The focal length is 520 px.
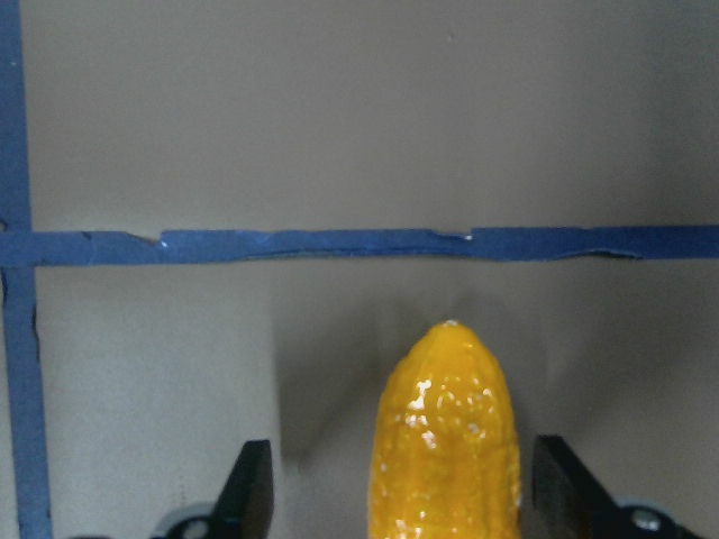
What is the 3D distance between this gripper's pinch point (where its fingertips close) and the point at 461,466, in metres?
0.040

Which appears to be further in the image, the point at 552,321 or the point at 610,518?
the point at 552,321

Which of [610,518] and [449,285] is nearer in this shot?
[610,518]

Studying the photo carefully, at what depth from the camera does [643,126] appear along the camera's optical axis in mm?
149

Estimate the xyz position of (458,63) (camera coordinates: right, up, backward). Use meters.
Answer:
(0.026, 0.057, -0.146)

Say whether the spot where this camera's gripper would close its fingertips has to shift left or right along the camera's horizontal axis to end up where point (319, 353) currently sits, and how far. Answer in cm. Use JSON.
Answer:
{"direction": "left", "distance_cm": 2.5}

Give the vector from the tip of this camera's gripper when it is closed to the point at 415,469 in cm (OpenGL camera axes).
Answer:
(0.1, 1.1, 3.5)

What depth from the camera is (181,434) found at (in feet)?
0.505

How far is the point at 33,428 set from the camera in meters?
0.153

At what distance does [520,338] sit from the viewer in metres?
0.154

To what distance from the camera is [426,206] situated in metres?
0.149

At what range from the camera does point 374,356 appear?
0.153m

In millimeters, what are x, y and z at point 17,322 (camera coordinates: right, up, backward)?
(-101, -17, -150)

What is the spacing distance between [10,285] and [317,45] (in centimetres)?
11.1

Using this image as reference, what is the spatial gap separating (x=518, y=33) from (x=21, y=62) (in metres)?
0.138

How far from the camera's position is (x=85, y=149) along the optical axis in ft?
0.478

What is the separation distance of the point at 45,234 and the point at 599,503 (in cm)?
15.9

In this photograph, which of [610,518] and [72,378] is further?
[72,378]

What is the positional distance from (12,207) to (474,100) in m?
0.134

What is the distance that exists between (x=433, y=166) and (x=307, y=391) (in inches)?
2.96

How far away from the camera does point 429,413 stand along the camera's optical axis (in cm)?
12.4

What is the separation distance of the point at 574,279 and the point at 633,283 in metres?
0.018

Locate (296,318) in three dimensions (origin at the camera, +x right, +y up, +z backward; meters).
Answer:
(-0.020, -0.015, -0.151)

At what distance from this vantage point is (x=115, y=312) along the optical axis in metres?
0.150
